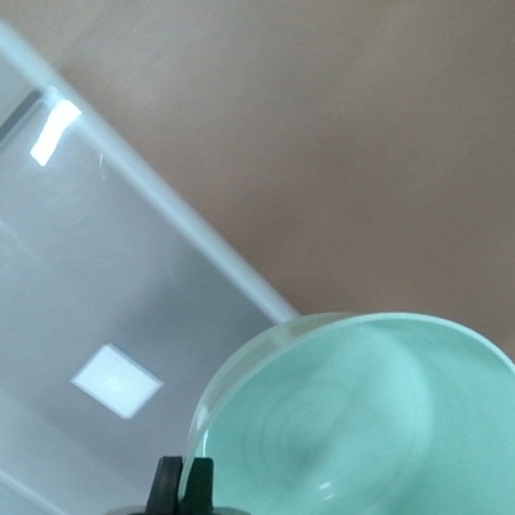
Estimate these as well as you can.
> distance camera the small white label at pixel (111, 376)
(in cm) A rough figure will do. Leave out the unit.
32
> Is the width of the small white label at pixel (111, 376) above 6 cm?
no
